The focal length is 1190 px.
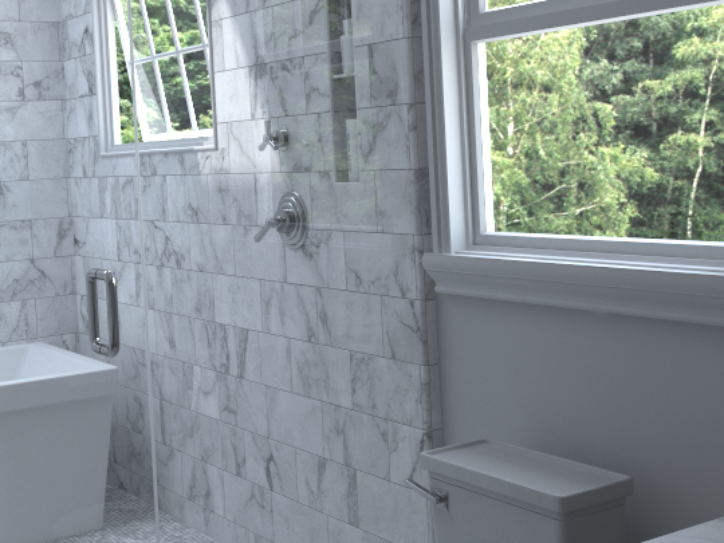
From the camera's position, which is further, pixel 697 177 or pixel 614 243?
pixel 697 177

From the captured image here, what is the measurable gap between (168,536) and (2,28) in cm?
316

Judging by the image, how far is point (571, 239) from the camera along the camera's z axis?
260 centimetres

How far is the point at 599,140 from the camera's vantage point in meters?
14.3

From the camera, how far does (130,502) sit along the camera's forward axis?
5977 mm

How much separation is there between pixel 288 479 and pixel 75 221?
6.89 ft

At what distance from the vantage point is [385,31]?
6229 mm

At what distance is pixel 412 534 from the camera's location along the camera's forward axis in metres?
5.44

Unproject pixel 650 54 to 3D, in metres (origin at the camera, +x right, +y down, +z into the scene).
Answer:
(3.46, -2.60, 14.15)

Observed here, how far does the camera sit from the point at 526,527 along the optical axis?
2.36 m

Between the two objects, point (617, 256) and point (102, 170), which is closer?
point (617, 256)

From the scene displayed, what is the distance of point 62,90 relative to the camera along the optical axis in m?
6.91

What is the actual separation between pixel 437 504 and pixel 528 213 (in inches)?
483

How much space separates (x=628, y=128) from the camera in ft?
46.6

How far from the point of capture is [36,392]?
5493 millimetres

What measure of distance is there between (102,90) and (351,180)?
1749 millimetres

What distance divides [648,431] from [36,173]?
16.2 feet

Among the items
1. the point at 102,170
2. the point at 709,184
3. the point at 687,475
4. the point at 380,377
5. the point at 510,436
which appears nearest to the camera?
the point at 687,475

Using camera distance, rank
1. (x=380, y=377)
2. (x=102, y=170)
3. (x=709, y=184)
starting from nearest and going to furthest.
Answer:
1. (x=380, y=377)
2. (x=102, y=170)
3. (x=709, y=184)

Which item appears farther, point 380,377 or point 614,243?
point 380,377

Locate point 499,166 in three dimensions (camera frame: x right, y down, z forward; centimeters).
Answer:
(171, -131, 1480)

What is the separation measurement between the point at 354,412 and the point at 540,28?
124 inches

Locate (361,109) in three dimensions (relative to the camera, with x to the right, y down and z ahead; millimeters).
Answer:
(-3, -830, 6041)
